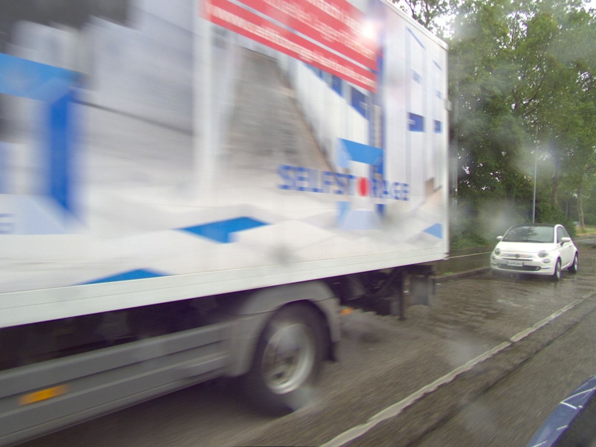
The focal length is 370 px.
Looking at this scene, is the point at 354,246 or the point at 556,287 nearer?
the point at 354,246

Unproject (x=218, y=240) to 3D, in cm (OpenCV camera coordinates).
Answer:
(-52, 11, 240)

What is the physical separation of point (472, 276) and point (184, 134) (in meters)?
10.4

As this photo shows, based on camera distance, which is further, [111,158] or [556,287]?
[556,287]

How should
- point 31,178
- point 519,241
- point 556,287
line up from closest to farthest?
point 31,178
point 556,287
point 519,241

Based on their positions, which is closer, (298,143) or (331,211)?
(298,143)

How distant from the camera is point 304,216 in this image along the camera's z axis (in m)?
2.97

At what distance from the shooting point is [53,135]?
1716 mm

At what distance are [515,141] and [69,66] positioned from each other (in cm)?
2144

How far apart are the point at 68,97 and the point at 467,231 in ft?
71.5

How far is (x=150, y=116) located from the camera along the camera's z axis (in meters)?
2.06

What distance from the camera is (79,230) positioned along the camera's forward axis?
5.85 feet

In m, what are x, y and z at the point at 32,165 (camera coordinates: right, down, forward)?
(-1.24, -0.26, 1.65)

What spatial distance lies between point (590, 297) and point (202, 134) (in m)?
8.67

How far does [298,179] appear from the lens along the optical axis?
2943 millimetres

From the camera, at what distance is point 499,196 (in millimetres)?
27409

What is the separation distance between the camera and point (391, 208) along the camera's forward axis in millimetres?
3911

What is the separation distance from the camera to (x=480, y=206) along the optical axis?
73.0 feet

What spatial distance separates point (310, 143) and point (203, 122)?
988 millimetres

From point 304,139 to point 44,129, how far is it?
71.7 inches

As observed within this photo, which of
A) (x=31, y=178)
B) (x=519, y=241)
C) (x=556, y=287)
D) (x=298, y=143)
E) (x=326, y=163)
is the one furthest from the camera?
(x=519, y=241)

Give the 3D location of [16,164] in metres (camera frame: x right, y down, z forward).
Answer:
(-1.28, -0.26, 1.61)

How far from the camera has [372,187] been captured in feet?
12.1
